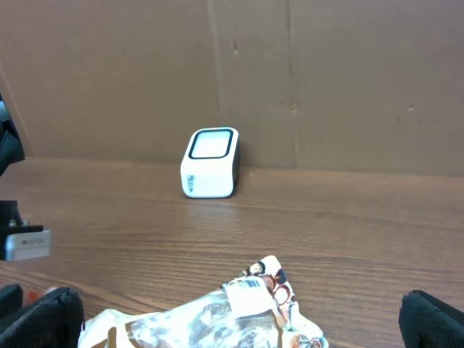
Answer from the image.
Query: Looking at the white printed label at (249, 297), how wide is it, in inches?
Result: 1.5
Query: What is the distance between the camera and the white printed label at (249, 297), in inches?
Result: 12.2
